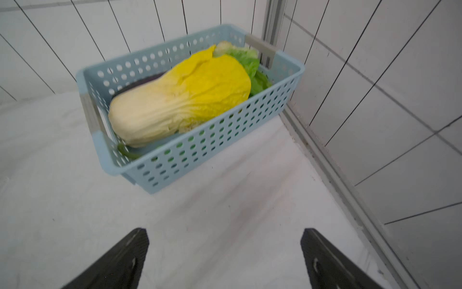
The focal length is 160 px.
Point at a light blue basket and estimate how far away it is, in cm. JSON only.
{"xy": [183, 151], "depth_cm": 19.9}
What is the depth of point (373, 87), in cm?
24.4
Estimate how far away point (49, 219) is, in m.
0.209
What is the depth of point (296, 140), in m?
0.275
